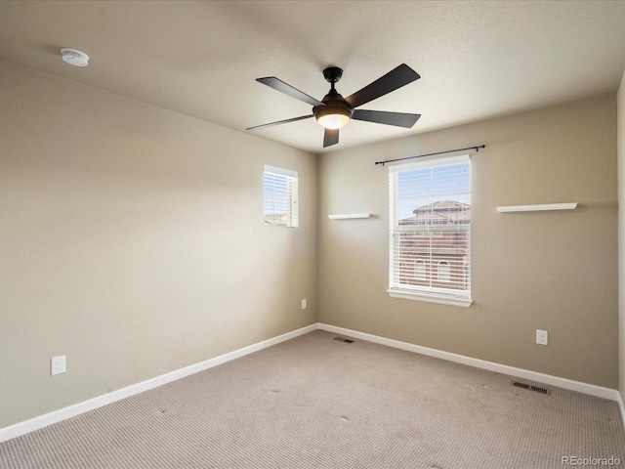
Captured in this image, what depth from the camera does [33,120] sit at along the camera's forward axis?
2.38 m

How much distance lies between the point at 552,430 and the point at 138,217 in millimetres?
3654

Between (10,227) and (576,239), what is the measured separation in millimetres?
4492

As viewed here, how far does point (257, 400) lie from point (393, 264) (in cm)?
229

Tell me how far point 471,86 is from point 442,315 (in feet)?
7.73

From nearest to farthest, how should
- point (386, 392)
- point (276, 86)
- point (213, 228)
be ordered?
point (276, 86) → point (386, 392) → point (213, 228)

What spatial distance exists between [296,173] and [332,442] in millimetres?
3249

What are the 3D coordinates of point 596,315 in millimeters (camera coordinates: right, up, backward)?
(2452, -696, -2846)

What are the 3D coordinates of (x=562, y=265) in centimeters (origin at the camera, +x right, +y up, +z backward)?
(228, -28, -299)

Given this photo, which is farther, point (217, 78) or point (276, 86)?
point (217, 78)

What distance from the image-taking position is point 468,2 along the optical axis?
1.71 metres

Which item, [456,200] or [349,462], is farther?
[456,200]

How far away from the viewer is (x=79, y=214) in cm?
260

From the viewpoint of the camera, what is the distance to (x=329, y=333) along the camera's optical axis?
4664 mm

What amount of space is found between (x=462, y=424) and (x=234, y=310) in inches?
96.6

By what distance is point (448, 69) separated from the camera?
2.40m

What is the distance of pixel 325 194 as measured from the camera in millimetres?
4809

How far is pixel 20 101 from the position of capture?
7.62 ft

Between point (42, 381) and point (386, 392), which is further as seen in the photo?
point (386, 392)

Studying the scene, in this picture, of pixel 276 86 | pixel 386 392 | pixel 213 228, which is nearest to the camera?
pixel 276 86

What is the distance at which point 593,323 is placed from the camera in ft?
9.37

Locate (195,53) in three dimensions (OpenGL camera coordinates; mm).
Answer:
(-771, 1197, -2176)

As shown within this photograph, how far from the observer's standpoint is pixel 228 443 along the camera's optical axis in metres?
2.20
